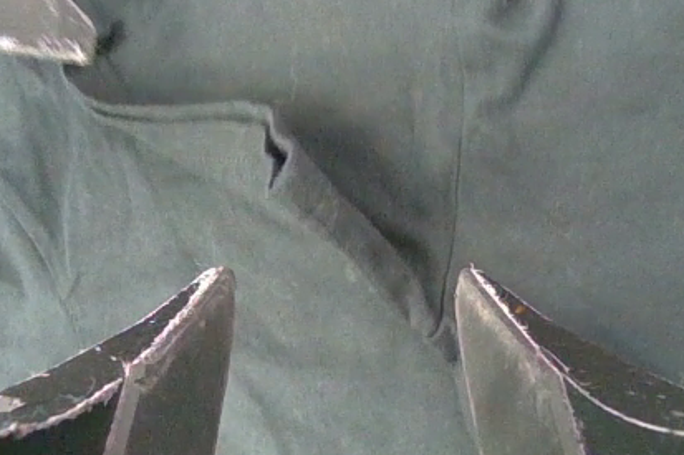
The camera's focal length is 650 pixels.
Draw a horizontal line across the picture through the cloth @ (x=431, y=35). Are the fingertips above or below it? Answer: Below
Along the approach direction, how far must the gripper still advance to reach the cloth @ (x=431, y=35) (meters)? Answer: About 0.103 m
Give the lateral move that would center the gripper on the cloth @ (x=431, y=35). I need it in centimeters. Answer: Right 2.9 cm
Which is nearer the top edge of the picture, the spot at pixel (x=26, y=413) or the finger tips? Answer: The finger tips
